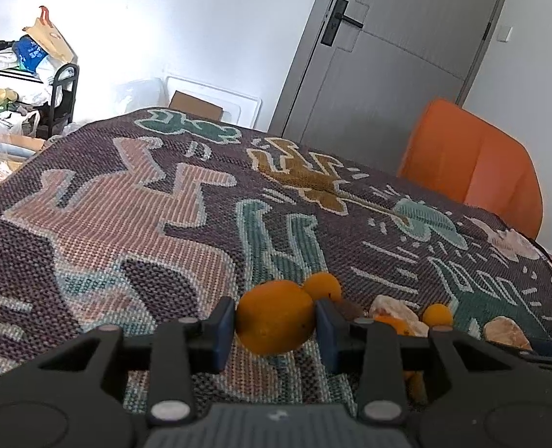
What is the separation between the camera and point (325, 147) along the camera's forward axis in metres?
1.750

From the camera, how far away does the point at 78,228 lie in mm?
207

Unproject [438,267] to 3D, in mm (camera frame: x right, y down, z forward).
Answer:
(158, 42, 326)

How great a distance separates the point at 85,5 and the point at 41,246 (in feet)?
5.747

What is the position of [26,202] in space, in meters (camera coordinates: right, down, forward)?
(-0.173, -0.014, 0.207)

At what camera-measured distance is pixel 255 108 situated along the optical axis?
5.330 ft

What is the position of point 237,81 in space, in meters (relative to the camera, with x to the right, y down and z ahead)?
(-0.181, -0.656, 1.579)

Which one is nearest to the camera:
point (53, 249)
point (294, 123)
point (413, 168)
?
point (53, 249)

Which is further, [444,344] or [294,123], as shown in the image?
[294,123]

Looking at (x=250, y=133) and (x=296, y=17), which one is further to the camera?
(x=296, y=17)

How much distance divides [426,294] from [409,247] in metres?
0.076

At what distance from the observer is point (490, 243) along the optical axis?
0.435 meters

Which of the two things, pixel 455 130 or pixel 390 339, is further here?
pixel 455 130

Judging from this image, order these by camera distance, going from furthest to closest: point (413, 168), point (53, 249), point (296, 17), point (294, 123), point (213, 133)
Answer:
point (294, 123), point (296, 17), point (413, 168), point (213, 133), point (53, 249)

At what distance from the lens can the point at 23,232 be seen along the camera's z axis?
183 millimetres

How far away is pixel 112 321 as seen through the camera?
0.163m

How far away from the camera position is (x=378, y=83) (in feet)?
5.231

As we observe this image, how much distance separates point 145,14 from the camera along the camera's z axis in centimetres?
139.2

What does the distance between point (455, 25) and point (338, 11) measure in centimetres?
60.7

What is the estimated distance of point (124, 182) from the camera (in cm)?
27.6

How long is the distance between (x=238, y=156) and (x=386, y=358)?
13.11 inches

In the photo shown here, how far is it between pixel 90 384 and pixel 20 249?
0.513 ft
